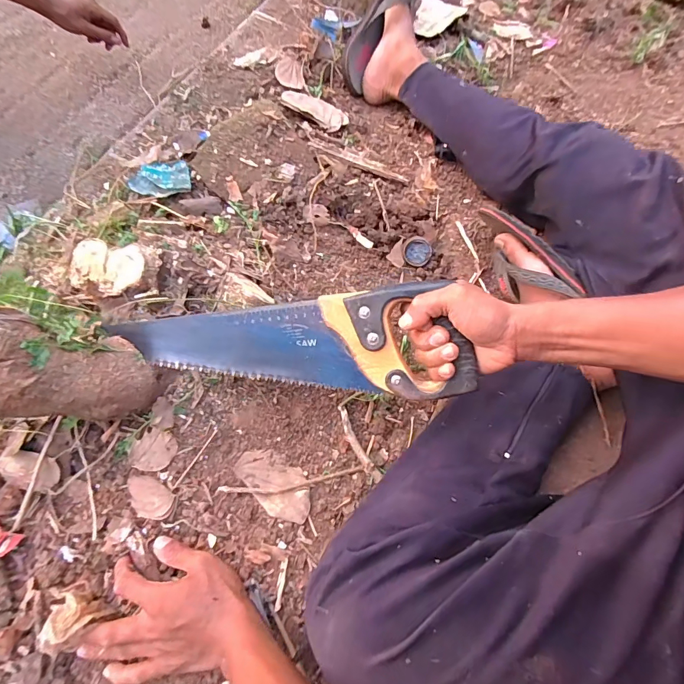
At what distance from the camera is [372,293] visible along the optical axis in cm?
35.8

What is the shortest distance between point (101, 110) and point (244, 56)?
0.340m

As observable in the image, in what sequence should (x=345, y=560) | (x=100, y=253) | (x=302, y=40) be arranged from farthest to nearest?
(x=302, y=40), (x=100, y=253), (x=345, y=560)

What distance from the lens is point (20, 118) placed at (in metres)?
0.766

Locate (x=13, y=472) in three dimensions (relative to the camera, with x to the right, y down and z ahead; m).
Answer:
(-0.354, 0.141, 0.412)

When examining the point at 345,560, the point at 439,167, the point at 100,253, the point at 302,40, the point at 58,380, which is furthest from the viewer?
the point at 302,40

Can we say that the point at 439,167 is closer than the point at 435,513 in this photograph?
No

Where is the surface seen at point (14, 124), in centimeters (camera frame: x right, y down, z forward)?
(-64.8, -43.0, 75.8)

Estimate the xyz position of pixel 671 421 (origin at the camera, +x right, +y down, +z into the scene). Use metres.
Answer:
(0.306, 0.074, 0.355)

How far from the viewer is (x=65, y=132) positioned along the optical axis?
75.3cm

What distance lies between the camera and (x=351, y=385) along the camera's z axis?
1.261 feet

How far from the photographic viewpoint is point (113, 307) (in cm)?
46.7

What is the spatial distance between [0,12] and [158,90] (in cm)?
42.7

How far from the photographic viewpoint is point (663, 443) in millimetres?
348

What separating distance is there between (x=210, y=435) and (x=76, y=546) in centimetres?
16.7

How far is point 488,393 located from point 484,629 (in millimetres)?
236

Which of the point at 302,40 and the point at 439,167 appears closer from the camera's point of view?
the point at 439,167

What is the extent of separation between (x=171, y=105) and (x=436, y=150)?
0.444 m

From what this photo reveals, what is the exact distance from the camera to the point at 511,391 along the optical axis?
0.433 meters

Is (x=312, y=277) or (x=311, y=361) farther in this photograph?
(x=312, y=277)

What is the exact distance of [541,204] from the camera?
1.601 ft

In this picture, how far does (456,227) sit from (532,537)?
40.9cm

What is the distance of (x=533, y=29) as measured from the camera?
28.98 inches
